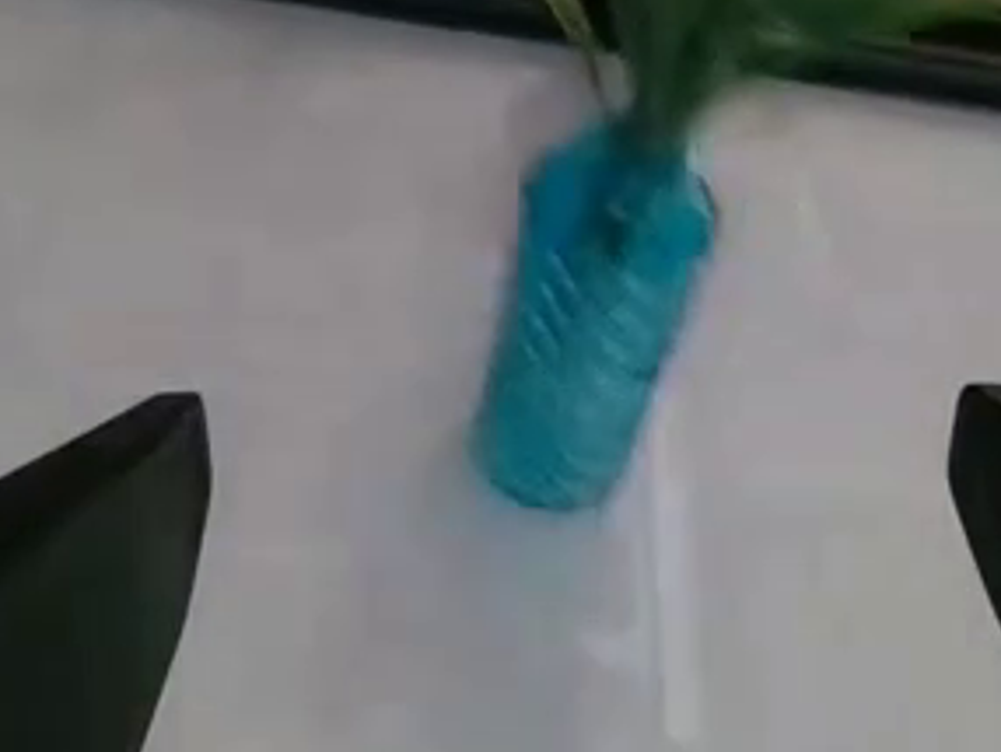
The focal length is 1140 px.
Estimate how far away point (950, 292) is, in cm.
46.5
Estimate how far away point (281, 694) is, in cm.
31.8
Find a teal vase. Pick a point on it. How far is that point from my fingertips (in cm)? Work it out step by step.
Where the fingertips would meet: at (567, 458), depth ~ 10.9 cm
Teal vase: at (593, 323), depth ~ 30.9 cm
Ahead = object depth - fingertip depth = 30.9 - 10.9 = 20.0 cm
Right of the fingertips ~ 2.6 cm
Down from the fingertips ~ -0.3 cm
Distance = sqrt(ahead**2 + right**2 + down**2) = sqrt(20.0**2 + 2.6**2 + (-0.3)**2) = 20.2 cm
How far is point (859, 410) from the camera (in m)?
0.414
